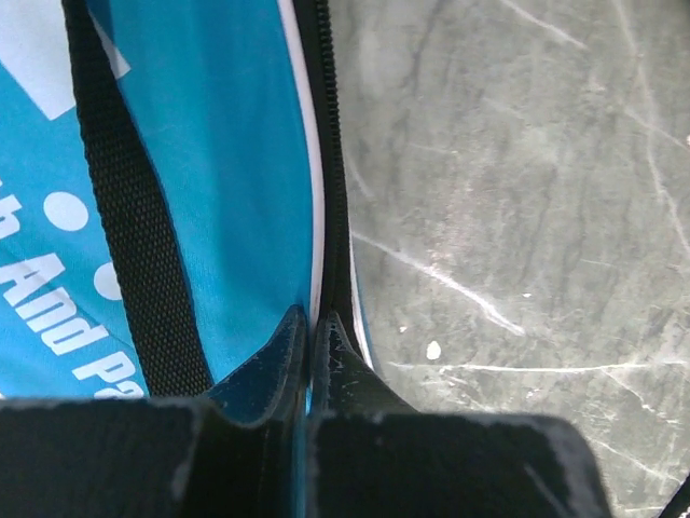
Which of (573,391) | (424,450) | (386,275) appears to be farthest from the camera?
(573,391)

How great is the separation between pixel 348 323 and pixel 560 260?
74 millimetres

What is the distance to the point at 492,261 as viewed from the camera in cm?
15.5

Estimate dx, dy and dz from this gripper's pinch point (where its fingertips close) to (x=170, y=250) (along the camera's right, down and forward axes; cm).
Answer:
(-4.8, -2.1, 0.1)

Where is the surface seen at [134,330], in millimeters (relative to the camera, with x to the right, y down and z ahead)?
(-73, 25, 159)

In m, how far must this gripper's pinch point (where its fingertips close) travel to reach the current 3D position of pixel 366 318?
0.02

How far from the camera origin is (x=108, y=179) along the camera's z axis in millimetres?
138

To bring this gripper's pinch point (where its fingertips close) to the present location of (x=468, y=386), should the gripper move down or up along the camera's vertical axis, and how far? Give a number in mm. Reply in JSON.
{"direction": "down", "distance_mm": 31}

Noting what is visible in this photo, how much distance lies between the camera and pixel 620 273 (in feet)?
0.53

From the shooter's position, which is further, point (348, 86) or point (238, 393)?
point (348, 86)

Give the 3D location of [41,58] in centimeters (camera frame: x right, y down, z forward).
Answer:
(-8.1, -5.4, 12.2)

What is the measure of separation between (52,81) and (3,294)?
0.246ft

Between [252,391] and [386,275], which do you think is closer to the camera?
[252,391]

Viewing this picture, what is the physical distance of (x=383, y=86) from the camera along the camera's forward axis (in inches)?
5.06

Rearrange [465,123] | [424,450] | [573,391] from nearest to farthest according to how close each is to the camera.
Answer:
[424,450] → [465,123] → [573,391]

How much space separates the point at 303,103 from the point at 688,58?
0.352 feet

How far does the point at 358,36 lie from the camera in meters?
0.12

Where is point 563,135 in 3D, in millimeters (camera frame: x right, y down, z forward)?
(64, -36, 137)

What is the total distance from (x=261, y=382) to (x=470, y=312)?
0.10 m

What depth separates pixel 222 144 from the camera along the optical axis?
0.13 m

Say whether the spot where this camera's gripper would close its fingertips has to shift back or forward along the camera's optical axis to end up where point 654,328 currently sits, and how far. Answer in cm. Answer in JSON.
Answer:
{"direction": "forward", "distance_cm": 2.2}

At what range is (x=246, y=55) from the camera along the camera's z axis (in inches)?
4.82

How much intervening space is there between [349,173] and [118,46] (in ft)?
0.24

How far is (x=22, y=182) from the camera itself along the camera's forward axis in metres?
0.14

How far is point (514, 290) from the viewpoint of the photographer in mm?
161

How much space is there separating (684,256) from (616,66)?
0.235 feet

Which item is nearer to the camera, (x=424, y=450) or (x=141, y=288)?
(x=424, y=450)
